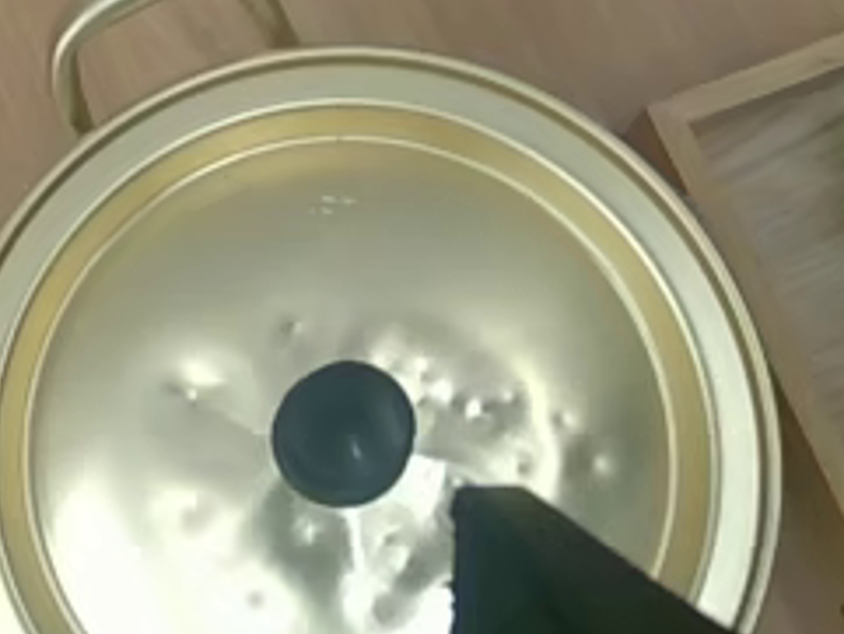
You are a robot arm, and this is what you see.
Query: Give me the width of the black knob, please. Give it in millimetres.
Result: 26 millimetres
Query: If I'm looking through this camera, how far away is the black knob (millimetres)?
Result: 253 millimetres
